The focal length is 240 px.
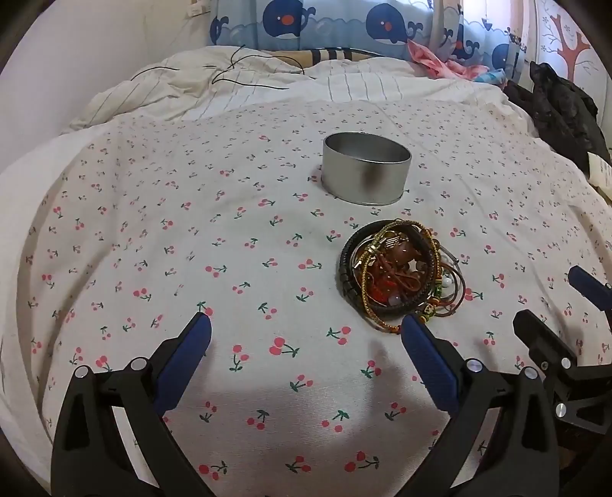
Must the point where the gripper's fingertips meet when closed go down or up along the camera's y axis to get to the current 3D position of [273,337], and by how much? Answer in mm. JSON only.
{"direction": "down", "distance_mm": 22}

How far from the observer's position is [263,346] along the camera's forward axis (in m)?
0.14

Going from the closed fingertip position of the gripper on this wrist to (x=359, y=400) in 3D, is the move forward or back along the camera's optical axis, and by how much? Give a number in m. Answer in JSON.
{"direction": "back", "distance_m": 0.024}

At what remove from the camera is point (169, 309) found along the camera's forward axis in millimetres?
161

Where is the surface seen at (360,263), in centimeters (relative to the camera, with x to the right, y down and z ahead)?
(4.0, 1.0, 16.8)

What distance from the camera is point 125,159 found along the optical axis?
0.30 metres

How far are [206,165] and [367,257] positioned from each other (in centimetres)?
25.2

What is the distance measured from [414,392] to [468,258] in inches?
5.59

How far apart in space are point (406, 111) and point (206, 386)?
591 millimetres

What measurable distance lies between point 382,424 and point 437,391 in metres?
0.05

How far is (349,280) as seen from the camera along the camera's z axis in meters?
0.17

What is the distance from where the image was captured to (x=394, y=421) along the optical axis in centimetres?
9.6

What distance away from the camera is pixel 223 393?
11.3cm

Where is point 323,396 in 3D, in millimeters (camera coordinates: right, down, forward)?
(10, 80, 110)

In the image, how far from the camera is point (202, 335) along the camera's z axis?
103 mm

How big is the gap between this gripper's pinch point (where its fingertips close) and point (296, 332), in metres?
0.02

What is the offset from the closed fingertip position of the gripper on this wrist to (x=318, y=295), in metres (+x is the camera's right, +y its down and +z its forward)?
(0.010, -0.001, 0.038)

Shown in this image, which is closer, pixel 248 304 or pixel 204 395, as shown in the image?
pixel 204 395

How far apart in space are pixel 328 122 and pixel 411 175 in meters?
0.21

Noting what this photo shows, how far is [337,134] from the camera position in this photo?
26.4cm

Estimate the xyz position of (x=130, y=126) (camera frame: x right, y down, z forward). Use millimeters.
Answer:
(-373, -264, 351)

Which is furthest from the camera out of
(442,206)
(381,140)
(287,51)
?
(287,51)

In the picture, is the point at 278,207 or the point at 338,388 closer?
the point at 338,388

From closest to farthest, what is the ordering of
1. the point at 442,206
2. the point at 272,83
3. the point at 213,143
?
the point at 442,206
the point at 213,143
the point at 272,83

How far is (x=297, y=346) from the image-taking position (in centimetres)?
13.7

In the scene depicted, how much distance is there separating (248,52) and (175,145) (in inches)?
28.00
